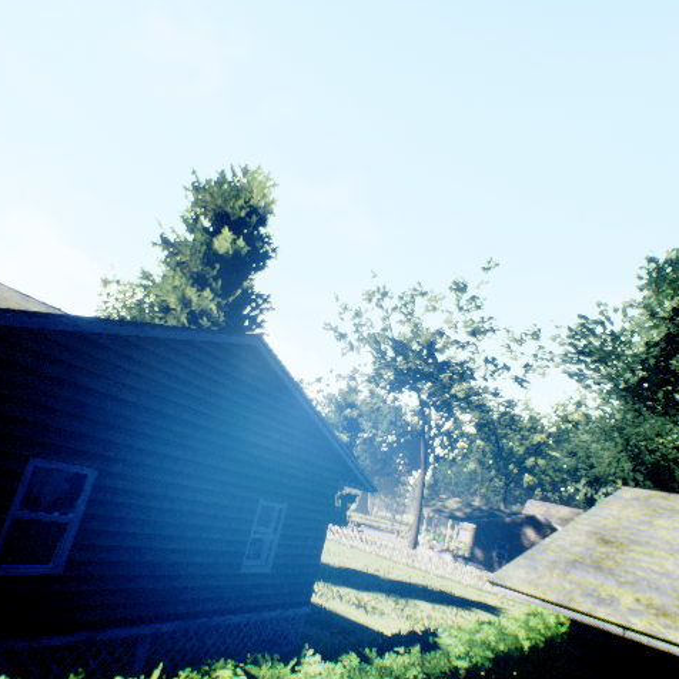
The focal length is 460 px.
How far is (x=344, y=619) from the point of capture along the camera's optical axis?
15.2m

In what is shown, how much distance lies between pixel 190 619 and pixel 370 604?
40.6ft

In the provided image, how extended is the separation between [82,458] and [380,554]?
36.6 m

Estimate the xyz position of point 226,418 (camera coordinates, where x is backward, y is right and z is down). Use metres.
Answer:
(-9.15, -2.34, 1.64)

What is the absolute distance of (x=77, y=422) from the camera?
6.70 m

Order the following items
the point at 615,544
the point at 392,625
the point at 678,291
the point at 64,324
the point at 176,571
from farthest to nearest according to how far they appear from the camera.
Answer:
the point at 678,291 → the point at 392,625 → the point at 176,571 → the point at 615,544 → the point at 64,324

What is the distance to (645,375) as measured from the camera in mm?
19934

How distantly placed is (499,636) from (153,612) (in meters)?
8.09

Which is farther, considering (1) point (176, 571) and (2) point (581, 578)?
(1) point (176, 571)

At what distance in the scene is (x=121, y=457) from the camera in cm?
727

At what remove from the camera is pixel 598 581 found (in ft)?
18.0

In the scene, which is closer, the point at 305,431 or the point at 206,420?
the point at 206,420

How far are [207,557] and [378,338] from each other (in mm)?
29141

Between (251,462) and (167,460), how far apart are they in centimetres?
219

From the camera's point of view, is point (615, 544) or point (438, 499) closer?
point (615, 544)

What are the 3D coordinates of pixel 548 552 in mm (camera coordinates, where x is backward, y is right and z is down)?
(-6385, 2983, 3071)

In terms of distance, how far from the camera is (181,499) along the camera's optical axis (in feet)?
27.0

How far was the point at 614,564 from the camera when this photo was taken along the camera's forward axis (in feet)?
19.8

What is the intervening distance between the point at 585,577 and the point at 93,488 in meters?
7.13

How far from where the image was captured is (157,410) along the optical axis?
25.7ft

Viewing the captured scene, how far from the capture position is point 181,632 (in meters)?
8.30

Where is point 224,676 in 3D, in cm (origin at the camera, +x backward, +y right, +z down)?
(-518, -142, 413)

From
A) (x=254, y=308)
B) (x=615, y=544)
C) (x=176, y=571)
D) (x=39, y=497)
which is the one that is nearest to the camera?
(x=615, y=544)
